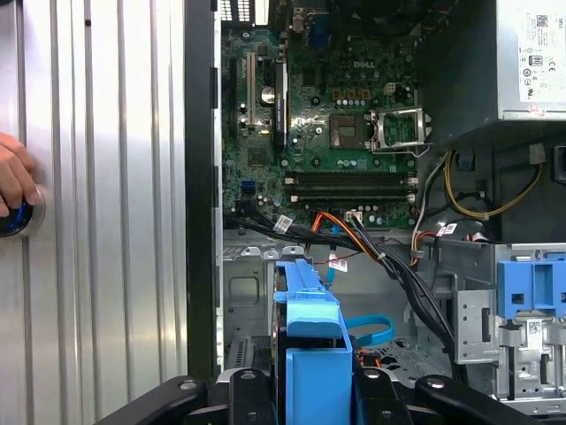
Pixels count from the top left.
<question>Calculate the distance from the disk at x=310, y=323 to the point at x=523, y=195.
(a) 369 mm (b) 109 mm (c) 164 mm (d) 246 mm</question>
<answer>(a) 369 mm</answer>
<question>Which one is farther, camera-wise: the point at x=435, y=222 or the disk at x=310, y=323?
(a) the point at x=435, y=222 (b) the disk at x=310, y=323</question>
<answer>(a) the point at x=435, y=222</answer>
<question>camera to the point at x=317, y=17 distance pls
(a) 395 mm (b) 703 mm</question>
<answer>(a) 395 mm</answer>
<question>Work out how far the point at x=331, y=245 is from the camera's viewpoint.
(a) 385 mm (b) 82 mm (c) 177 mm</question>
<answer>(a) 385 mm</answer>
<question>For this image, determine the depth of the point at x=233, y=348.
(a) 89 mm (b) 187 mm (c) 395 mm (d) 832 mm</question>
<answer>(c) 395 mm</answer>
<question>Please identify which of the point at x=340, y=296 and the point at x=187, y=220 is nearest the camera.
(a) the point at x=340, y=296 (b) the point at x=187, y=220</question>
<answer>(b) the point at x=187, y=220</answer>
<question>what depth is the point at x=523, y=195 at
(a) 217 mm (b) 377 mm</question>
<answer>(b) 377 mm</answer>
